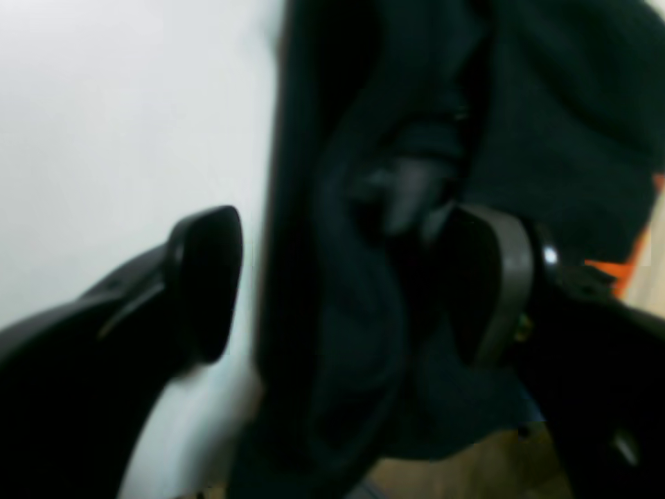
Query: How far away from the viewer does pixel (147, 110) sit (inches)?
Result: Its depth is about 5 in.
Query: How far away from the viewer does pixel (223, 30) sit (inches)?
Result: Its depth is about 5 in.
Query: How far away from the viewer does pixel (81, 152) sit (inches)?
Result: Its depth is about 4 in.
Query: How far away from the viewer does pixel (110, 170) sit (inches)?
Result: Its depth is about 4 in.
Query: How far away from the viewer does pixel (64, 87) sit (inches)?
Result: Its depth is about 4 in.
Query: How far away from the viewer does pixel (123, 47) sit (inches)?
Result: Its depth is about 4 in.
